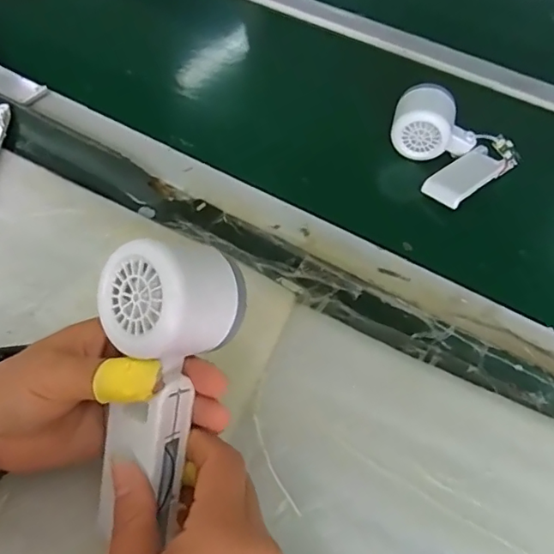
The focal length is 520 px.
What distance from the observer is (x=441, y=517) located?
1.099ft

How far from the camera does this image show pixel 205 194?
48.7cm

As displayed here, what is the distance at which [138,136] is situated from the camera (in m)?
0.53

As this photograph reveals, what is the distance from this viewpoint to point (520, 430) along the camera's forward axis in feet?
1.22

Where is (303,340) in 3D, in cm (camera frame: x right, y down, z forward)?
(2.0, 4.8, 39.7)

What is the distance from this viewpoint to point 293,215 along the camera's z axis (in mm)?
474

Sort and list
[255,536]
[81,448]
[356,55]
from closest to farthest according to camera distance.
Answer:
[255,536], [81,448], [356,55]

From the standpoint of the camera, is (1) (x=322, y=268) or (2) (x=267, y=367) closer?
(2) (x=267, y=367)

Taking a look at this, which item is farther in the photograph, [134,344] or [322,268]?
[322,268]

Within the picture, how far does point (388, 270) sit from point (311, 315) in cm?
8.5

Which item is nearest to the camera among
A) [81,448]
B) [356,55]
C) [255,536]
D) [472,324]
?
[255,536]

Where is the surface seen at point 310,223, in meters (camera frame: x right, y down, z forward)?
(0.030, -0.048, 0.467)

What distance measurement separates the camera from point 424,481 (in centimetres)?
34.8

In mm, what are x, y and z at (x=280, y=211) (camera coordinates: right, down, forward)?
(4, -60, 477)

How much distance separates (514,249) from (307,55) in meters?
0.45

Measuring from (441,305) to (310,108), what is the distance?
488 millimetres

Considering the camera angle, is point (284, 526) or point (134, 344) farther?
point (284, 526)

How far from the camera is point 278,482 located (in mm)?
337

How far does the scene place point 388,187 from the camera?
0.55 meters

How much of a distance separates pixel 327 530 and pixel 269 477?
47 mm

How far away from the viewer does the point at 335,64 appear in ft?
2.50

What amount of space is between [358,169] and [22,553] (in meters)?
0.68

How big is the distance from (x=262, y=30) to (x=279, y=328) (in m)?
0.55
